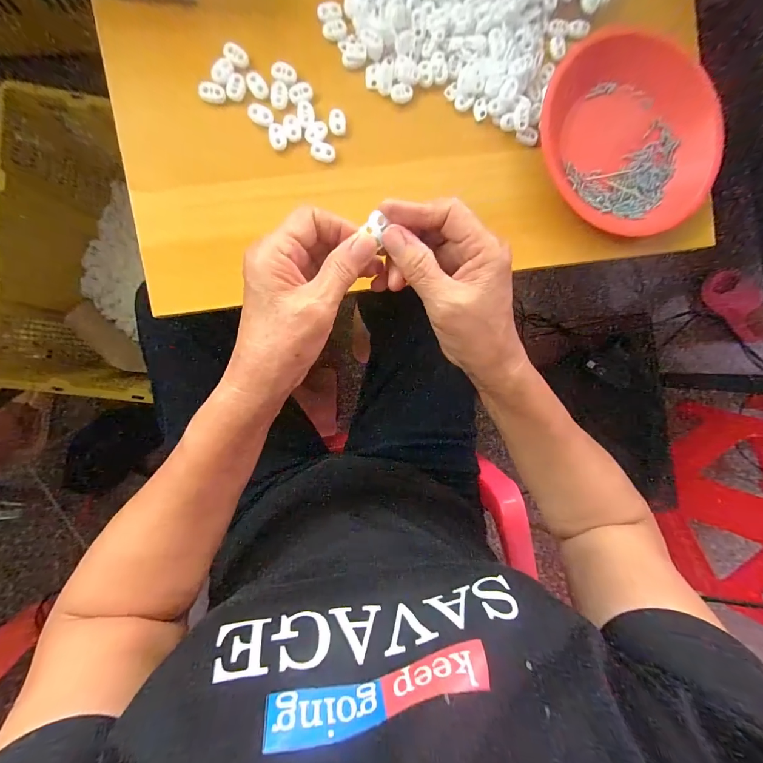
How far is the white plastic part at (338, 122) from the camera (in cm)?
33.2
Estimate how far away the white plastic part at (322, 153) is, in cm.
33.1
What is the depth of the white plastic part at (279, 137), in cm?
32.5
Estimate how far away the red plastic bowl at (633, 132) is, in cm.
36.4
